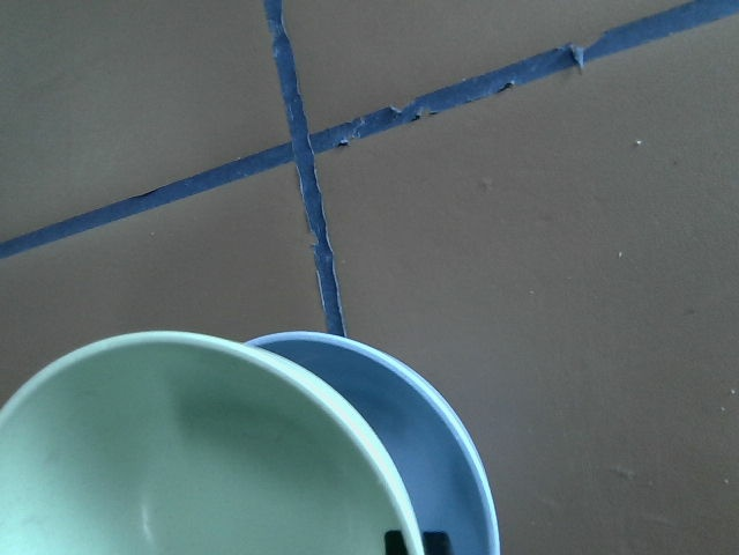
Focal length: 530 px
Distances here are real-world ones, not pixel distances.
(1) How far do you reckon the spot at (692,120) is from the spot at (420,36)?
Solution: Approximately 117 mm
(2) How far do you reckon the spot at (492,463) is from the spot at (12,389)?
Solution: Approximately 286 mm
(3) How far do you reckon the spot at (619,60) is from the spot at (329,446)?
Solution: Approximately 184 mm
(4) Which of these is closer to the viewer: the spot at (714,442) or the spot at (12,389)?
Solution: The spot at (714,442)
